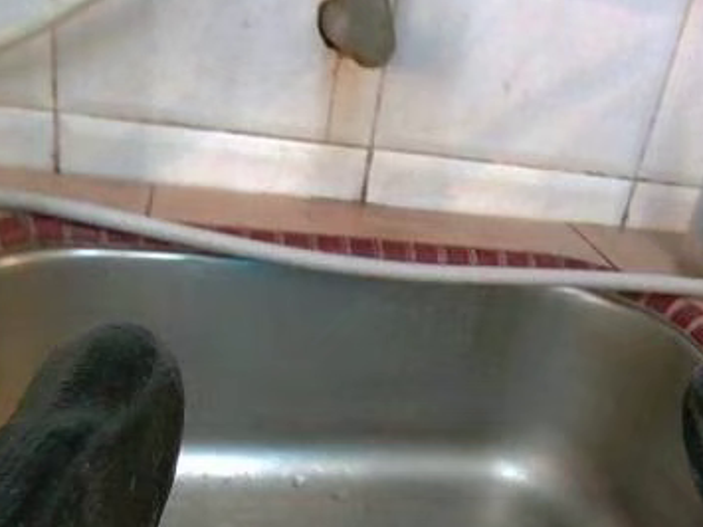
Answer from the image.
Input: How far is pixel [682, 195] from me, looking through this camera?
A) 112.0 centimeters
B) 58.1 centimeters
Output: B
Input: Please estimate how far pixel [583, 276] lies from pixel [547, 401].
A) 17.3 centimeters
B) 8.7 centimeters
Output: B
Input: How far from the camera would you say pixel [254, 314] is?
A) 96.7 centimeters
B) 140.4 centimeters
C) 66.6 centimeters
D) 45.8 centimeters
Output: D
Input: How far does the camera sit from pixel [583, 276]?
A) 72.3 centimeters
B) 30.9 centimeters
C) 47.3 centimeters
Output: C
